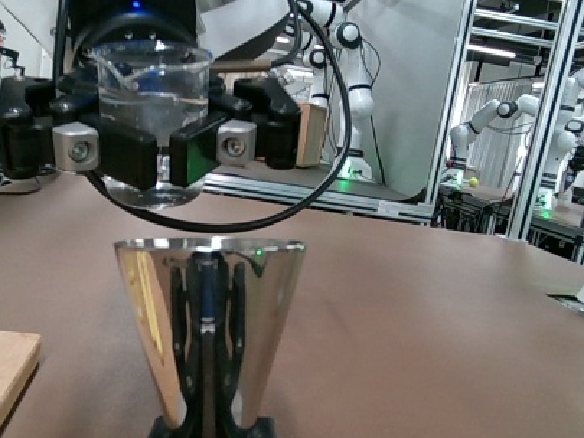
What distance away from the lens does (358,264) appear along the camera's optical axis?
2.859 ft

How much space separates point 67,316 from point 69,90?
286 mm

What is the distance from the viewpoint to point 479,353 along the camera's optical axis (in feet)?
1.819

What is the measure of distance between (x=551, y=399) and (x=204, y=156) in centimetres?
39.1

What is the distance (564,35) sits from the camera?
4.625 ft

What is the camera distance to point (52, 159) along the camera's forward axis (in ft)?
0.720

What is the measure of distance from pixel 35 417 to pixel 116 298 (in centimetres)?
22.2

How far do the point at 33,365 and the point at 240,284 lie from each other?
297 mm

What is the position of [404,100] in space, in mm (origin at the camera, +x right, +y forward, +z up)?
(485, 2504, 517)

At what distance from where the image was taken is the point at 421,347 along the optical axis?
0.544m

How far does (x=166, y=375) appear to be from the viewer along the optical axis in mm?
119

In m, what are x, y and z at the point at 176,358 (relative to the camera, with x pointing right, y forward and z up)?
(-0.025, 0.116, -0.030)

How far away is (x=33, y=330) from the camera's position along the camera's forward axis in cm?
41.8

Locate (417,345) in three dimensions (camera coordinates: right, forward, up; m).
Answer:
(0.120, 0.546, -0.122)

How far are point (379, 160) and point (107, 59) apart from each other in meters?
2.516

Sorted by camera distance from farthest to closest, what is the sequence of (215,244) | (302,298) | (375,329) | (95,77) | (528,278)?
(528,278) → (302,298) → (375,329) → (95,77) → (215,244)

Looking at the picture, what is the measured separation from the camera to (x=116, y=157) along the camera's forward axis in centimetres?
21.6

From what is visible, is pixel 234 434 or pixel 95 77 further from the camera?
pixel 95 77

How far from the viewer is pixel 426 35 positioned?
2.412 meters

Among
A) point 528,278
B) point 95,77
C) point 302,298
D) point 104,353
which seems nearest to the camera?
point 95,77

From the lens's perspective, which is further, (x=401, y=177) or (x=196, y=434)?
(x=401, y=177)

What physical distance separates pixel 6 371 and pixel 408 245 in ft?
2.965

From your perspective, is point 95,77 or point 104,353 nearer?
point 95,77
